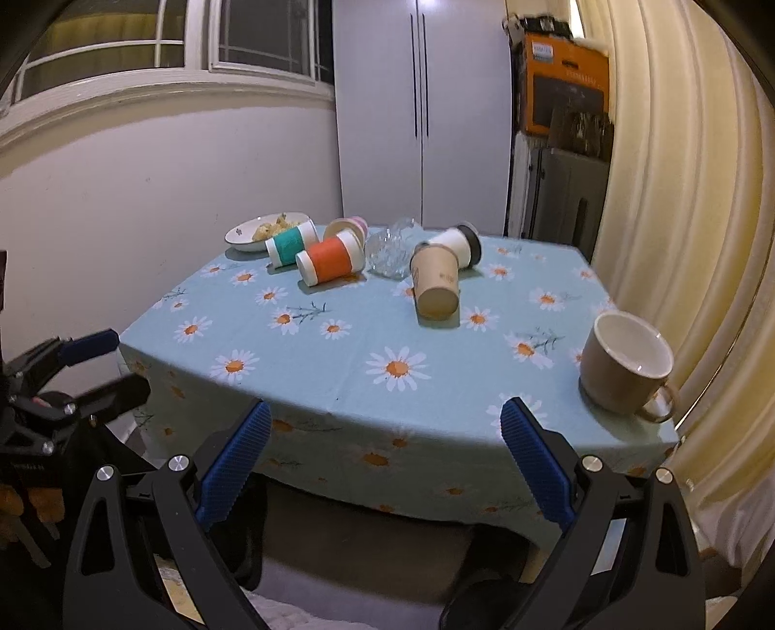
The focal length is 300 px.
Operator: Give your best guess for how wide the beige paper cup near column 434, row 263 is. (Unit: centimetres)
Robot: 5.4
Operator: Depth to the beige mug near column 614, row 384, please. (Unit: centimetres)
Robot: 20.4
Operator: So how far away from us is the beige paper cup near column 434, row 263 in this picture, in centimetres?
Robot: 37.1
